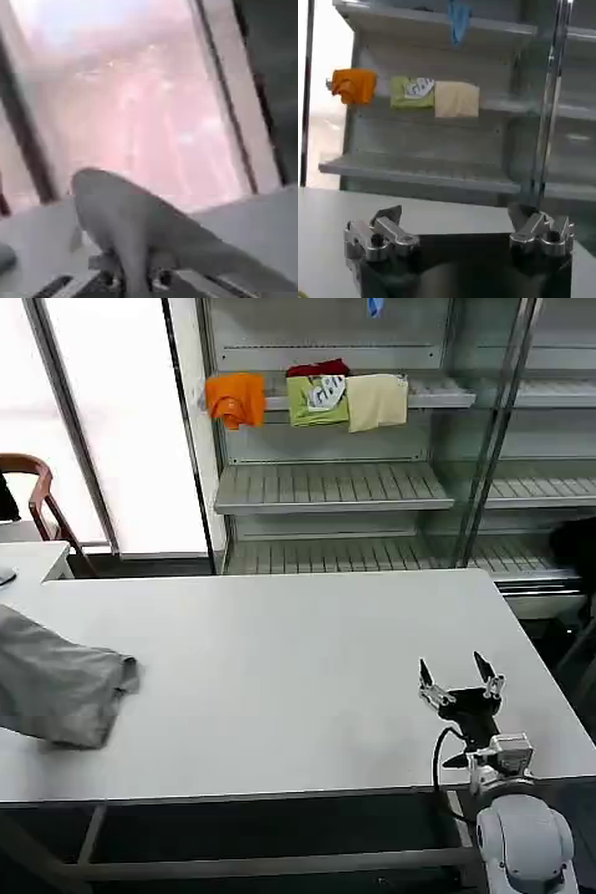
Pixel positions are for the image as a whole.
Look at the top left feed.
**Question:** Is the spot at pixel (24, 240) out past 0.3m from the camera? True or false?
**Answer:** true

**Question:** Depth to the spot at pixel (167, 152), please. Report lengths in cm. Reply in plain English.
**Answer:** The depth of the spot at pixel (167, 152) is 176.4cm.

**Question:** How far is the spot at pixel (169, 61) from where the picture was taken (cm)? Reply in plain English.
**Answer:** The spot at pixel (169, 61) appears at a camera distance of 165.5cm.

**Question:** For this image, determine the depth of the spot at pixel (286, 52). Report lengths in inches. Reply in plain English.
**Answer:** Relative to the camera, the spot at pixel (286, 52) sits at a depth of 57.4in.

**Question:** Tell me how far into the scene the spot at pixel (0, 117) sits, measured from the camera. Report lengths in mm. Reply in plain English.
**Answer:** Seen from the camera, the spot at pixel (0, 117) lies at a depth of 1745mm.

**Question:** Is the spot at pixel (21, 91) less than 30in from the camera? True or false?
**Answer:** false

